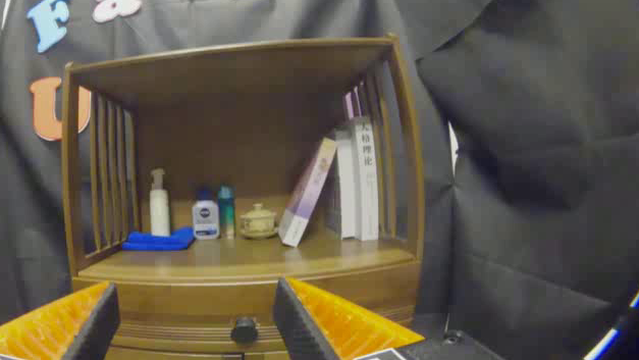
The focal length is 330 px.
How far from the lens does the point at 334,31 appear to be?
119.9cm

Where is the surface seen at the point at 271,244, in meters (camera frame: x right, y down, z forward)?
(-0.092, 0.150, 0.657)

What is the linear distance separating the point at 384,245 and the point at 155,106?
616 mm

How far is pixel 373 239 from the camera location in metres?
0.634

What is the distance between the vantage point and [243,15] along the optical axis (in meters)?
1.131

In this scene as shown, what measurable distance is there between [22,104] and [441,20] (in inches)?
66.82

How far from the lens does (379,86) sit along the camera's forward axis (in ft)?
1.957

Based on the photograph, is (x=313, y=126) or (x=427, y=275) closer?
(x=313, y=126)

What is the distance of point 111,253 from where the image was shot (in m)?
0.516

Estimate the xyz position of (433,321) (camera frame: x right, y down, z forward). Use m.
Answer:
(0.498, 0.604, 1.090)

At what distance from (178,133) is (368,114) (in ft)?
1.486

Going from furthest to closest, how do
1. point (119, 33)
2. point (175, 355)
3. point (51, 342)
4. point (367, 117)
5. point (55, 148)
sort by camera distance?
1. point (119, 33)
2. point (55, 148)
3. point (367, 117)
4. point (175, 355)
5. point (51, 342)

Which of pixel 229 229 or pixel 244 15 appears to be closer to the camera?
pixel 229 229

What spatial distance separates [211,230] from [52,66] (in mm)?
1095

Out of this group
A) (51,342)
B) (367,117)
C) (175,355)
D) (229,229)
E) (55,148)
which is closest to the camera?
(51,342)

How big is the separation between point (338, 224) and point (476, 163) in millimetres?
700

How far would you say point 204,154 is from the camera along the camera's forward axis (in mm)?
754

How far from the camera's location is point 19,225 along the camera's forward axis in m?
0.867

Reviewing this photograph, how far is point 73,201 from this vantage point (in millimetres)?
392

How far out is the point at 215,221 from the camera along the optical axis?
0.720 metres

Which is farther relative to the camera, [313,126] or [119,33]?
[119,33]

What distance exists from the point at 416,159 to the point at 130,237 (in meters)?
0.562

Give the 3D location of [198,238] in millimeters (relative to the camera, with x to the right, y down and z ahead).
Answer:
(-270, 157, 708)
